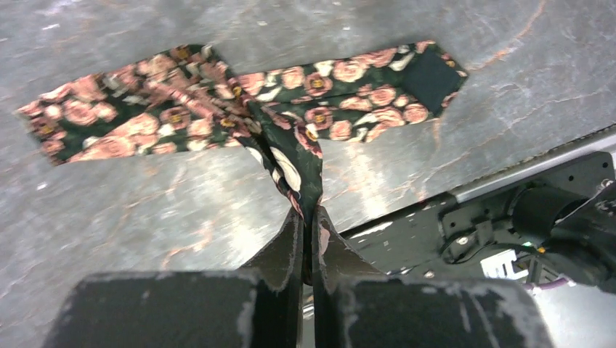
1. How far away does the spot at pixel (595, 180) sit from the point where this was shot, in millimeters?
Around 345 millimeters.
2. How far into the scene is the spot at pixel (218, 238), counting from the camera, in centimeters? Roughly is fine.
Roughly 33 centimeters from the viewpoint.
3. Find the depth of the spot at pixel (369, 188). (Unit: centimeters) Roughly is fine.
Roughly 33 centimeters from the viewpoint.
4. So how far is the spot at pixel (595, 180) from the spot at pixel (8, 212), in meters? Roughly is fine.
0.62 meters or so.
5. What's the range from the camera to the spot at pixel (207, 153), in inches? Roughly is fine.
The depth is 12 inches.
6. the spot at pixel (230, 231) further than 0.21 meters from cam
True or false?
true
